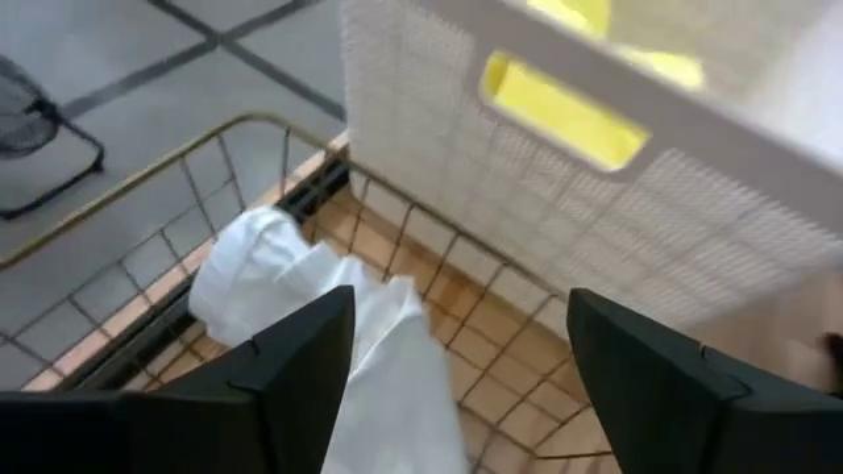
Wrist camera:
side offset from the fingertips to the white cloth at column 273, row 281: 3.6 in to the left
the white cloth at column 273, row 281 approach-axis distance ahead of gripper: 4.4 in
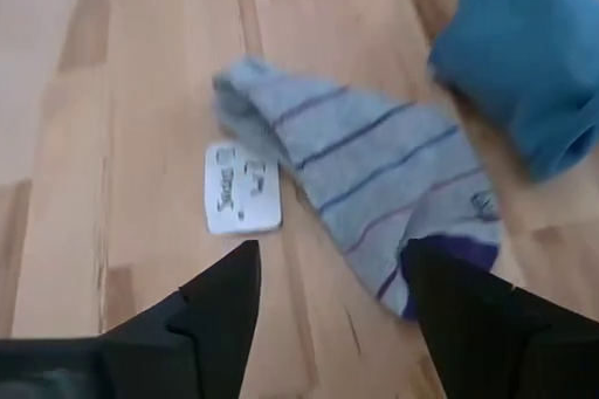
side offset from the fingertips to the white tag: 1.6 in to the left
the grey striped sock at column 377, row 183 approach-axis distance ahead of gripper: 2.2 in
